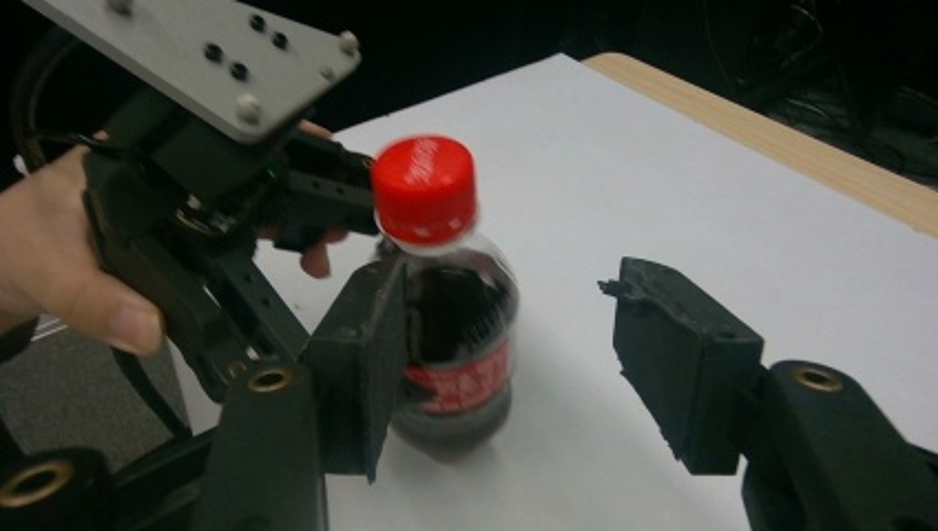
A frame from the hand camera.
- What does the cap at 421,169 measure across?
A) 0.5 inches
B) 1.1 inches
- B) 1.1 inches
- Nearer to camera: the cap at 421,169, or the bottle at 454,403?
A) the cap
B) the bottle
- A) the cap
